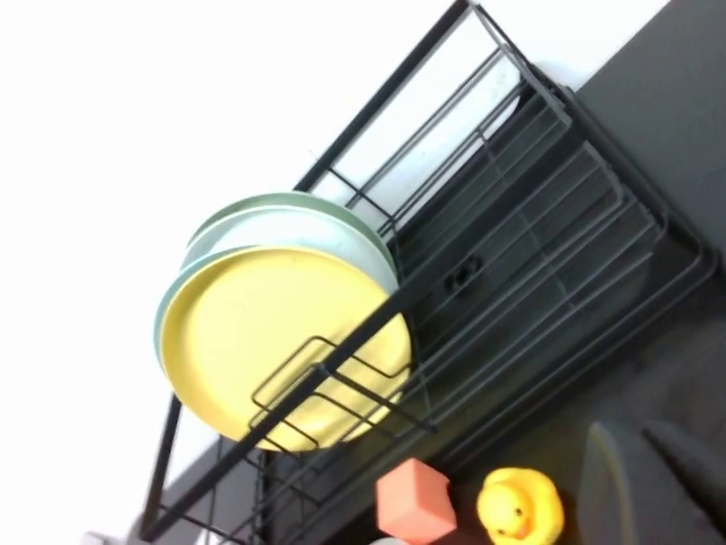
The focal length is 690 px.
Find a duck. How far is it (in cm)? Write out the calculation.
Location: (520, 511)
Edge pixels: (477, 506), (562, 506)
Span in the image = 562 − 477 = 85 px
Actual span ≈ 4.8 cm
Distance from the camera = focal length × actual span / span in the image = 690 × 4.8 / 85 = 39.0 cm
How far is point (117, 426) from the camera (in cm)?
85.2
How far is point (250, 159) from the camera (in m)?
0.689
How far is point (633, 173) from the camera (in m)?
0.449
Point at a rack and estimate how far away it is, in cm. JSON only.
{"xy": [538, 250], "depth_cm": 54.4}
